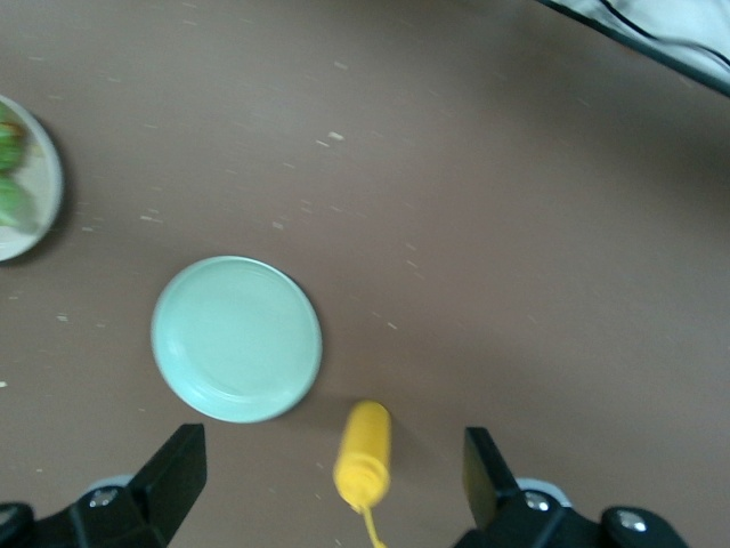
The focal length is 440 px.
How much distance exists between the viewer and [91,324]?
1.801 ft

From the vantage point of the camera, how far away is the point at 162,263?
1.749ft

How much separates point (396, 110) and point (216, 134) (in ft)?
0.690

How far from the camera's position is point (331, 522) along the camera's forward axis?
55.6cm

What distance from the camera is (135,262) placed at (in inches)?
21.08

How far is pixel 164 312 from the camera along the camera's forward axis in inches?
20.40

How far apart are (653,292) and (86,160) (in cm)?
68.1

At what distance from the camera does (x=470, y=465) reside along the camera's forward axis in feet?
0.454

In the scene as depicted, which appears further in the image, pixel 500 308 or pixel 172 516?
pixel 500 308

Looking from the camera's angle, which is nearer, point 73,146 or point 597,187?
point 597,187

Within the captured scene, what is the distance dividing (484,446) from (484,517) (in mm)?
19

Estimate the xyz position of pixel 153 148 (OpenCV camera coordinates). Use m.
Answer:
(-0.254, -0.150, 0.518)

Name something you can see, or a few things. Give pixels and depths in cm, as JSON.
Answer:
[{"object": "bottle", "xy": [365, 453], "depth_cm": 41.2}]

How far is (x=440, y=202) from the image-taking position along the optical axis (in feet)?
1.648

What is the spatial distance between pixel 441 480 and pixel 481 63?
48.9 centimetres

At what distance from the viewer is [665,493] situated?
1.708 feet

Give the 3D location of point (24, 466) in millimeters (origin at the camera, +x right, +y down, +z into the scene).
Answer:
(-453, 251, 577)
